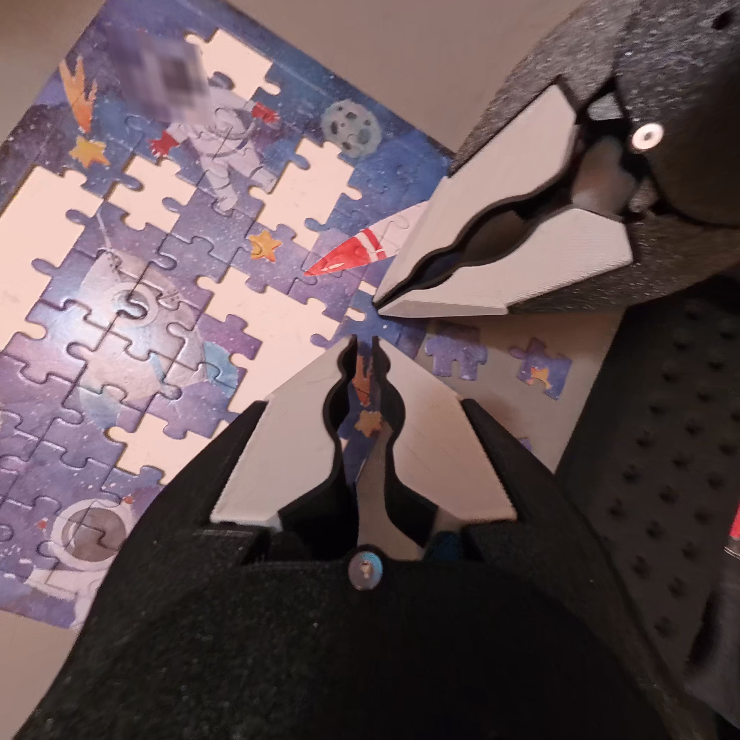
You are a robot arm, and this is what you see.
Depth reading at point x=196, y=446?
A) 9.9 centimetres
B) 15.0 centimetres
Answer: B
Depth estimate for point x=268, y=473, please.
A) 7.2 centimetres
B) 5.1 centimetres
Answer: A
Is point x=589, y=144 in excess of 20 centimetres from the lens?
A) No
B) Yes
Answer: A
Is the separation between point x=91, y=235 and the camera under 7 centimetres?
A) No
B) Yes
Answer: A
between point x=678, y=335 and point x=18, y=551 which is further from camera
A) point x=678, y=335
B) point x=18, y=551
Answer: A
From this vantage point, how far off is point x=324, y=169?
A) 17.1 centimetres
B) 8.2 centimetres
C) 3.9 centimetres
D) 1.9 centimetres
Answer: A
